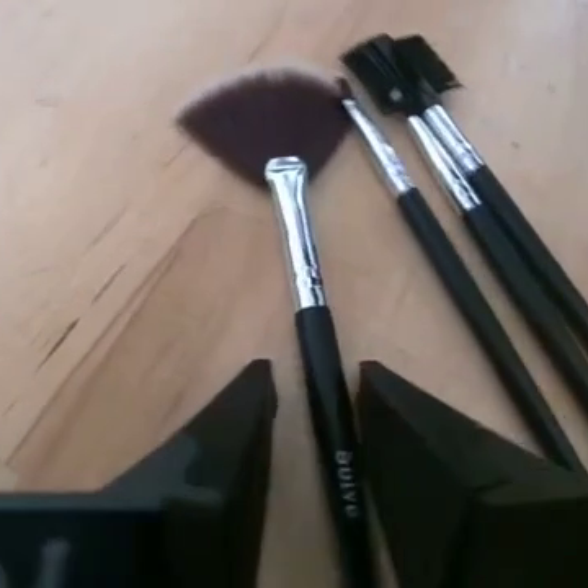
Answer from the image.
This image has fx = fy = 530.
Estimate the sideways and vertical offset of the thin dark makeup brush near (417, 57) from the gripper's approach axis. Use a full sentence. It's 0.019 m to the right and 0.064 m up in the gripper's frame.
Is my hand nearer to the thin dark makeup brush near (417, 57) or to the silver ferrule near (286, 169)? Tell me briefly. The nearer one: the silver ferrule.
